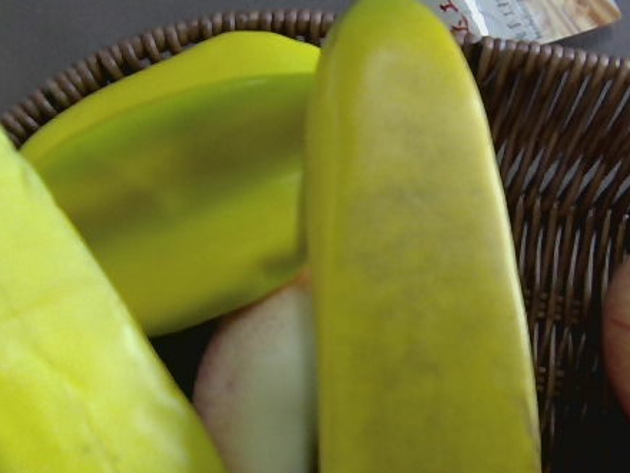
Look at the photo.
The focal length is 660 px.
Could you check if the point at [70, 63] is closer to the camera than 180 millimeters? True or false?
false

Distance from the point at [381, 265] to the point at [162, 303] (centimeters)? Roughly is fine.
8

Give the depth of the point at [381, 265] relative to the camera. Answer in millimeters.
90

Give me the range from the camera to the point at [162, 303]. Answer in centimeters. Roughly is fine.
15

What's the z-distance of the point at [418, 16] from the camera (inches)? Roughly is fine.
4

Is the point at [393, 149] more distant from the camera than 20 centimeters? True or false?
false

